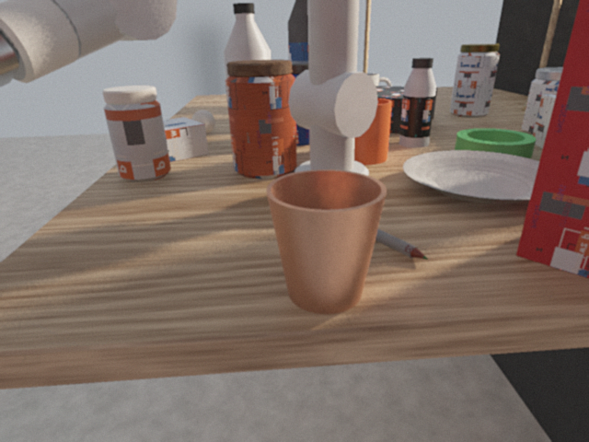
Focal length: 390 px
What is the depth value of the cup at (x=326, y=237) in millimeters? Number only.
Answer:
214
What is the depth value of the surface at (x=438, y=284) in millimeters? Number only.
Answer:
274
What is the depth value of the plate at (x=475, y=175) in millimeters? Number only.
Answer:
468
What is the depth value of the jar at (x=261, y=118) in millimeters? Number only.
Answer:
451
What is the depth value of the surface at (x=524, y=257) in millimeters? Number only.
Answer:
301
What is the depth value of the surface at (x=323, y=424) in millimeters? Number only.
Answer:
1144
